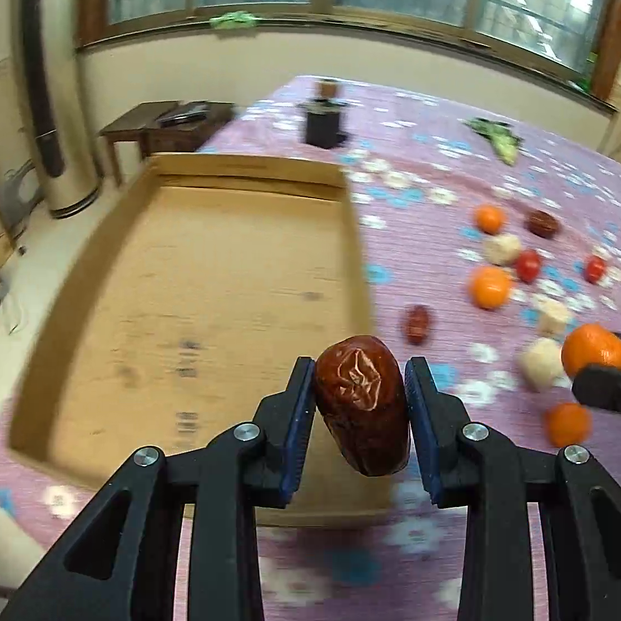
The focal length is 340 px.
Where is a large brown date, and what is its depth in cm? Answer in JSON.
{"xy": [359, 391], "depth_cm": 9.8}
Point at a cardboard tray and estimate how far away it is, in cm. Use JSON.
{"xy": [224, 268], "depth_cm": 24.8}
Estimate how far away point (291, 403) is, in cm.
9.1
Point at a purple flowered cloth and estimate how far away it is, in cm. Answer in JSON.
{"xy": [418, 170], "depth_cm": 41.5}
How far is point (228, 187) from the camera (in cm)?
32.1
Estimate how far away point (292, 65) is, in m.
1.217
